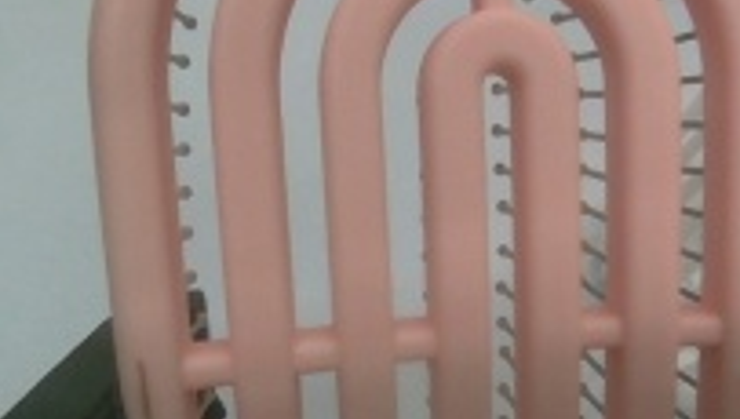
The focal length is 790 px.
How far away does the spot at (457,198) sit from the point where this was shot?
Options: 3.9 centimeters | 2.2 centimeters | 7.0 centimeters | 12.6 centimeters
7.0 centimeters

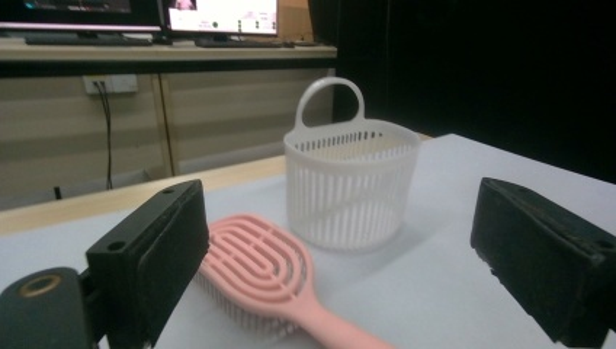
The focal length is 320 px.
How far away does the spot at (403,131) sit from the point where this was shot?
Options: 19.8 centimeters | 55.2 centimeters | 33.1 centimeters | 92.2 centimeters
33.1 centimeters

